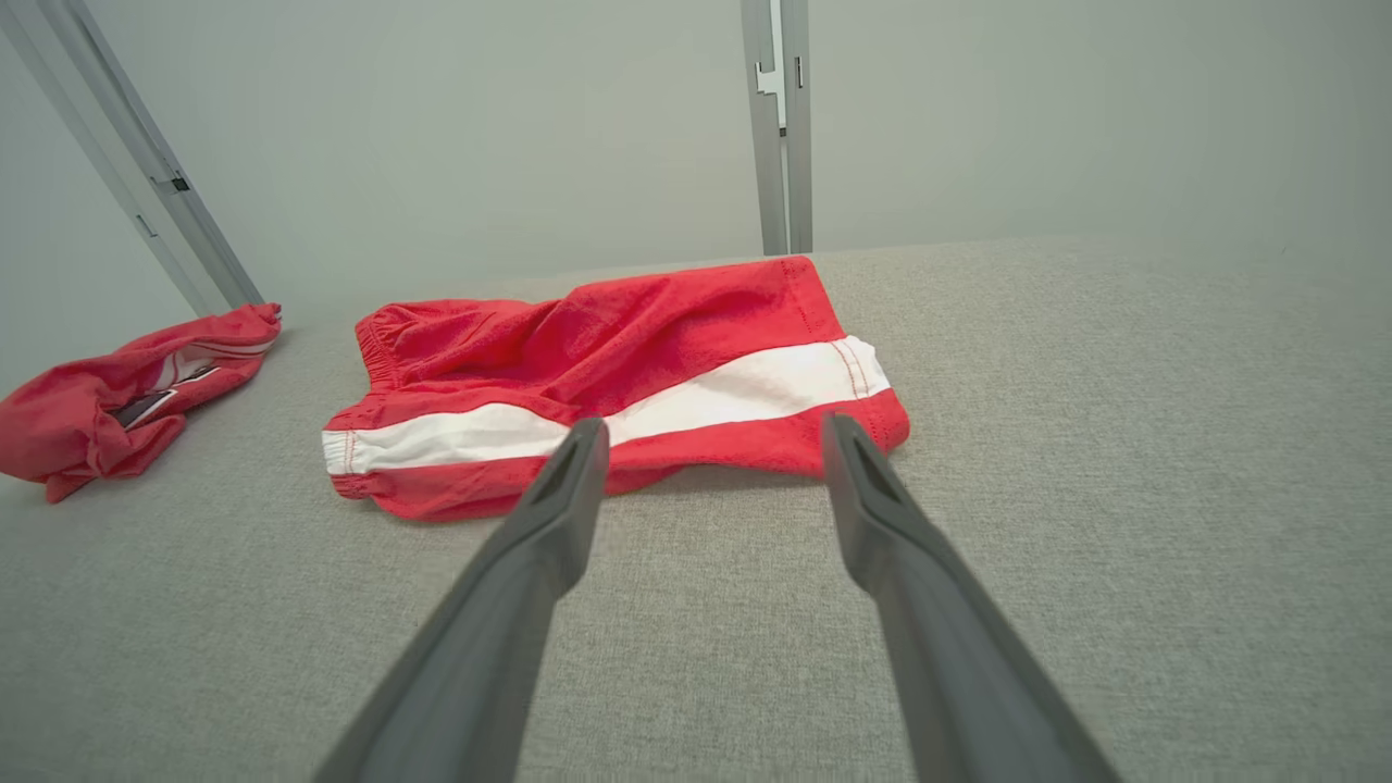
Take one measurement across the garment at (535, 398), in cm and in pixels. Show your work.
Physical span: about 29.0 cm
Endpoints: (327, 423), (875, 359)
Span in the image = sqrt((875 - 327)^2 + (423 - 359)^2) = 552 px
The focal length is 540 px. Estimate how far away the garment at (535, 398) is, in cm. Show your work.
Depth = focal length * physical span / span in the image = 540 * 29.0 / 552 = 28.4 cm
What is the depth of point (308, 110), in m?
0.802
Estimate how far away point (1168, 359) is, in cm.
29.3
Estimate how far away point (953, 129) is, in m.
0.690
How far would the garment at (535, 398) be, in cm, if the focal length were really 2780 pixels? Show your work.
Depth = focal length * physical span / span in the image = 2780 * 29.0 / 552 = 146.1 cm
